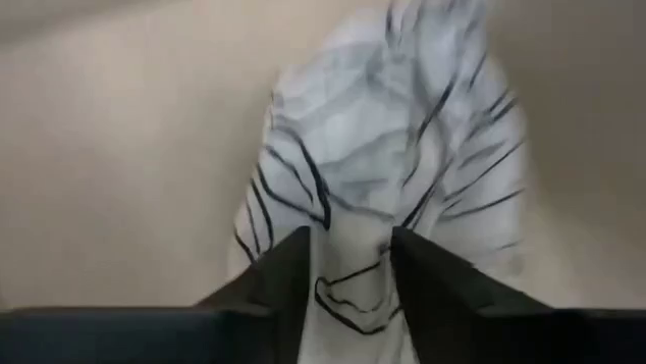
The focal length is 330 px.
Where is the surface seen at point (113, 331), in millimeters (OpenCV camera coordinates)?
(-22, 16, 34)

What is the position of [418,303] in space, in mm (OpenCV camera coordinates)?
(24, 31, 83)

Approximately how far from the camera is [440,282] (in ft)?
0.232

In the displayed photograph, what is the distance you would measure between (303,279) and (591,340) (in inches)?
2.34

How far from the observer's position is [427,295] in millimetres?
77

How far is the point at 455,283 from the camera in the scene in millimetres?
67

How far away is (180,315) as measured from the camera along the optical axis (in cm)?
3.4

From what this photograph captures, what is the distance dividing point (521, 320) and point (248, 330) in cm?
3.9

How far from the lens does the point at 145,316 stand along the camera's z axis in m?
0.034

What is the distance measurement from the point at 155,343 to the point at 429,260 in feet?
0.204

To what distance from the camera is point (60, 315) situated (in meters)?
0.034

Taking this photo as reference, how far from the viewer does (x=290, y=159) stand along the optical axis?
11.7 centimetres

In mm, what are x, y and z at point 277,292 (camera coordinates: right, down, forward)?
(-9, 21, 64)

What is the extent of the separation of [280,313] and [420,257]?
0.039m

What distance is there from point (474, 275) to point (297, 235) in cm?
4.8

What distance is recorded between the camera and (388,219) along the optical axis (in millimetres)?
114

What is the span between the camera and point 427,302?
7.8 centimetres
